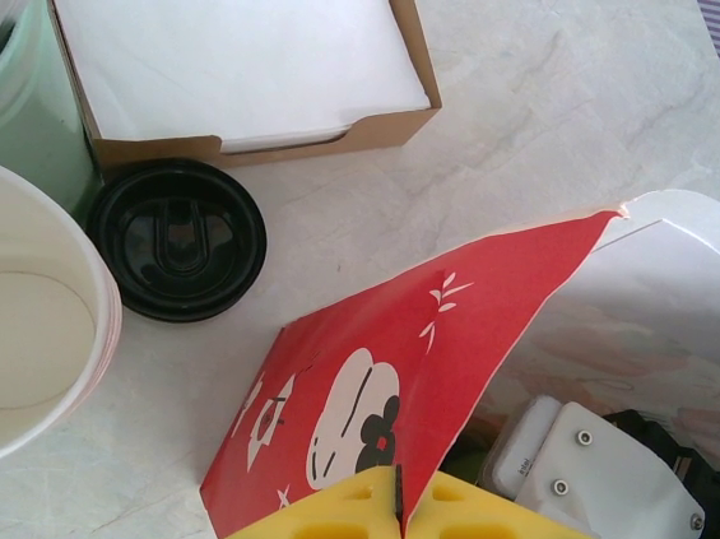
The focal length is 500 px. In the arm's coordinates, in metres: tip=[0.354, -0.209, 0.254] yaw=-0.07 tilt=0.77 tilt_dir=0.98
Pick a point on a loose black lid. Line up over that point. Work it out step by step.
Loose black lid: at (176, 238)
Going straight down, the gripper lands at: (346, 475)
Error right in the picture ~ -0.041 m
Error up in the picture ~ 0.110 m
Picture right, in the arm's axes = (cos(yaw), sin(yaw)) = (cos(-0.07), sin(-0.07)) = (0.998, -0.070)
Picture up, in the arm's axes = (-sin(yaw), cos(yaw)) = (0.070, 0.998)
Move = error right * picture right + error up * picture up = -0.041 * (0.998, -0.070) + 0.110 * (0.070, 0.998) = (-0.033, 0.113) m
Target = tip + move = (0.354, -0.209) + (-0.033, 0.113) = (0.321, -0.096) m
Length of the move = sqrt((-0.033)**2 + 0.113**2) = 0.118 m
Lined up to begin with (within 0.02 m)? 0.118 >= 0.02, so no
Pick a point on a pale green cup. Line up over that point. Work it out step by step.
Pale green cup: at (26, 115)
Going straight down, the gripper lands at: (346, 475)
Error right in the picture ~ -0.091 m
Error up in the picture ~ 0.113 m
Picture right, in the arm's axes = (cos(yaw), sin(yaw)) = (cos(-0.07), sin(-0.07)) = (0.998, -0.070)
Picture up, in the arm's axes = (-sin(yaw), cos(yaw)) = (0.070, 0.998)
Move = error right * picture right + error up * picture up = -0.091 * (0.998, -0.070) + 0.113 * (0.070, 0.998) = (-0.083, 0.119) m
Target = tip + move = (0.354, -0.209) + (-0.083, 0.119) = (0.271, -0.090) m
Length of the move = sqrt((-0.083)**2 + 0.119**2) = 0.145 m
Lined up to begin with (within 0.02 m)? 0.145 >= 0.02, so no
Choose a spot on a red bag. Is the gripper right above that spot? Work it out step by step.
Red bag: at (382, 370)
Going straight down, the gripper lands at: (346, 475)
Error right in the picture ~ 0.006 m
Error up in the picture ~ 0.025 m
Picture right, in the arm's axes = (cos(yaw), sin(yaw)) = (cos(-0.07), sin(-0.07)) = (0.998, -0.070)
Picture up, in the arm's axes = (-sin(yaw), cos(yaw)) = (0.070, 0.998)
Move = error right * picture right + error up * picture up = 0.006 * (0.998, -0.070) + 0.025 * (0.070, 0.998) = (0.008, 0.025) m
Target = tip + move = (0.354, -0.209) + (0.008, 0.025) = (0.362, -0.184) m
Length of the move = sqrt(0.008**2 + 0.025**2) = 0.026 m
Lined up (within 0.02 m)? 0.026 >= 0.02, so no
